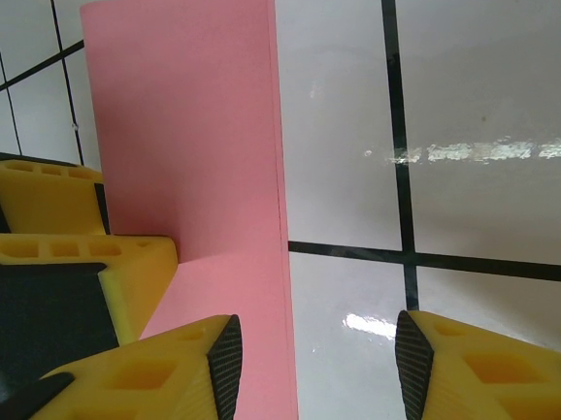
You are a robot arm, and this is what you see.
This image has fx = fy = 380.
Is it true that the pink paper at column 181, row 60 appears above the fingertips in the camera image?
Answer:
Yes.
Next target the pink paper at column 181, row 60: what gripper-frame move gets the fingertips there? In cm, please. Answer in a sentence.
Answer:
Your fingertips get to the pink paper if you move the hand 5.3 cm left, 5.1 cm up and 8.9 cm forward.
